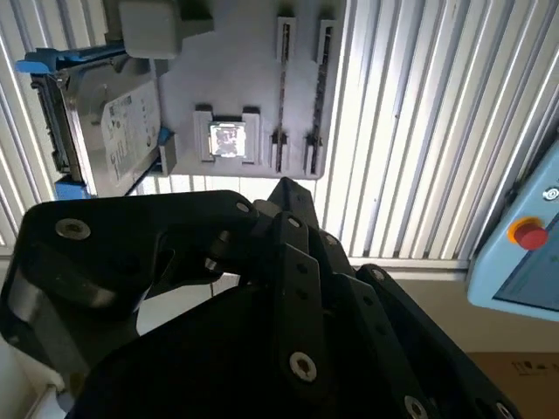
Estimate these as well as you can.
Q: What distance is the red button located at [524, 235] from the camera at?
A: 374 mm
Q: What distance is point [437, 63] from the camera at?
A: 330 mm
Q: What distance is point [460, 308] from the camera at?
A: 496 mm
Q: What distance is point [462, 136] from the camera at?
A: 367 mm
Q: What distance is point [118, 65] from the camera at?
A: 246 mm
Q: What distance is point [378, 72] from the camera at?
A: 333 mm
